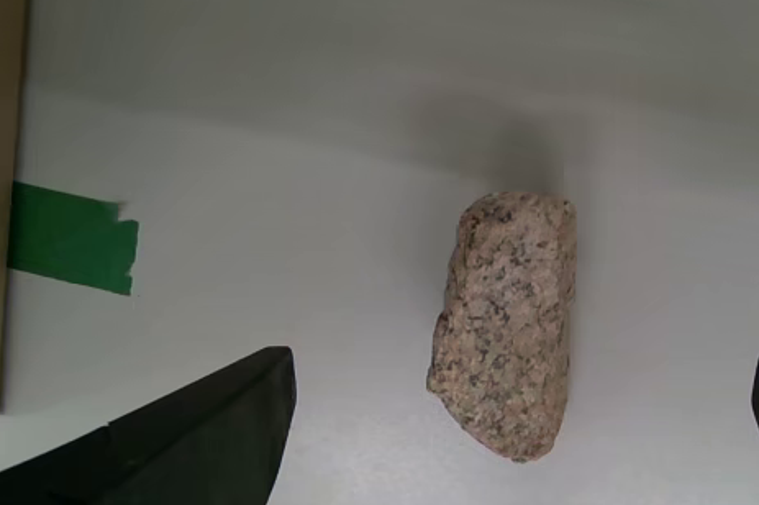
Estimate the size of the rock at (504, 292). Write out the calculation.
Physical size: about 5.9 cm
Endpoints: (493, 450), (511, 193)
Size in the image = sqrt((511 - 493)^2 + (450 - 193)^2) = 258 px
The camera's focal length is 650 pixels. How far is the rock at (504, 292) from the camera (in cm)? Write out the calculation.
Distance from the camera = focal length * physical size / size in the image = 650 * 5.9 / 258 = 14.9 cm
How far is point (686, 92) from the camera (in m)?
0.158
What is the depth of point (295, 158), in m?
0.173
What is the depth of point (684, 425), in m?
0.172
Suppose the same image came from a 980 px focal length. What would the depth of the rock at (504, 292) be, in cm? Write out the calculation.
Distance from the camera = focal length * physical size / size in the image = 980 * 5.9 / 258 = 22.4 cm
